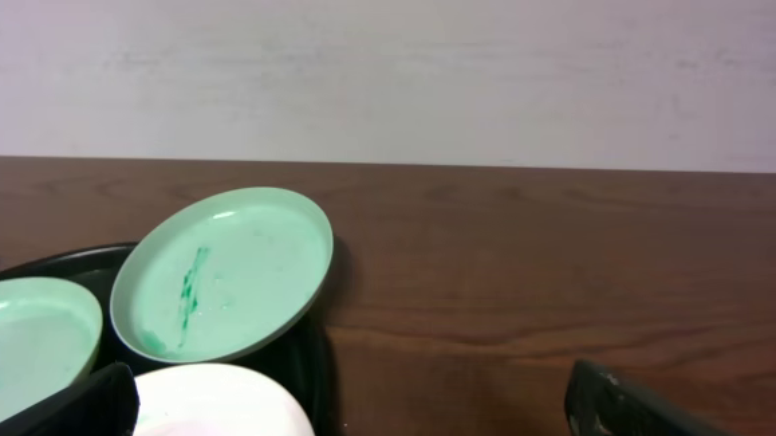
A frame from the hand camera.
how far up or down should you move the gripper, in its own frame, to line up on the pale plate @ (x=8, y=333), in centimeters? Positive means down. 13.7
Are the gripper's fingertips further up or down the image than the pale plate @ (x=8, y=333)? down
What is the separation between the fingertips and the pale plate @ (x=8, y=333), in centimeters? 36.2
